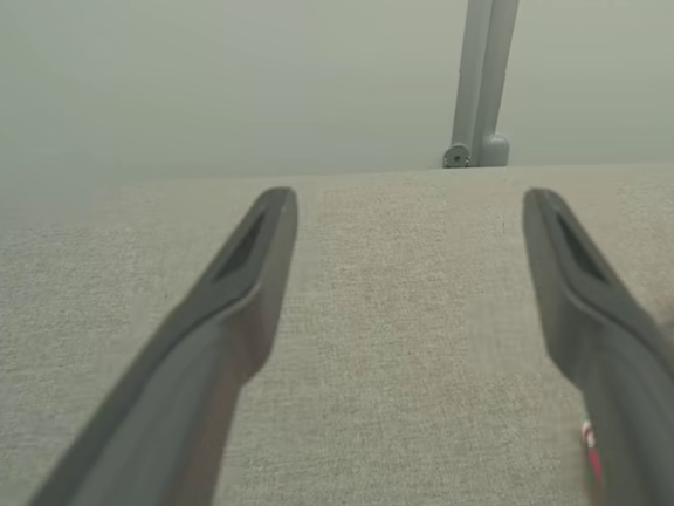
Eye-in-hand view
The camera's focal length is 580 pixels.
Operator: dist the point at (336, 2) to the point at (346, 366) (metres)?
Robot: Roughly 0.483 metres
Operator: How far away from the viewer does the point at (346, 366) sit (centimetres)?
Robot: Roughly 28.0 centimetres
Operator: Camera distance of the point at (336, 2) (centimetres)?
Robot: Roughly 62.4 centimetres
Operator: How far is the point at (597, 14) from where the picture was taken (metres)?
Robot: Roughly 0.661 metres
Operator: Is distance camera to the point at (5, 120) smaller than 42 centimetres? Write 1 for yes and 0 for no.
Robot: 0
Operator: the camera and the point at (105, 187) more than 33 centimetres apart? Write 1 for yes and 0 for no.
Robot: 1
